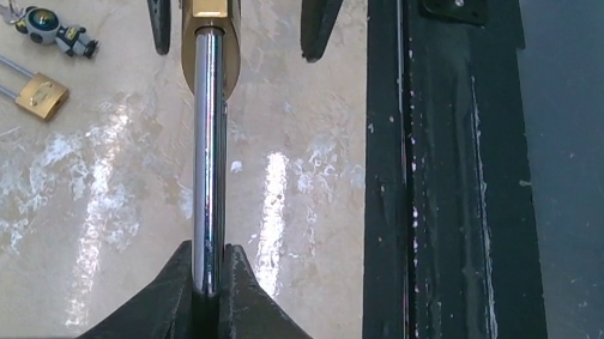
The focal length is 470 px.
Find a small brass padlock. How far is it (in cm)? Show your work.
Position in the image: (43, 96)
Opposite edges: (9, 96), (24, 68)
Apparent size = √((24 − 9)² + (96 − 68)²) = 32 px
Physical size ≈ 2.4 cm
Distance = focal length × physical size ÷ apparent size = 470 × 2.4 ÷ 32 = 35.2 cm
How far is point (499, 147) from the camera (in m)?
0.409
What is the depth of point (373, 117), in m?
0.407
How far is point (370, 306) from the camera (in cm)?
35.1
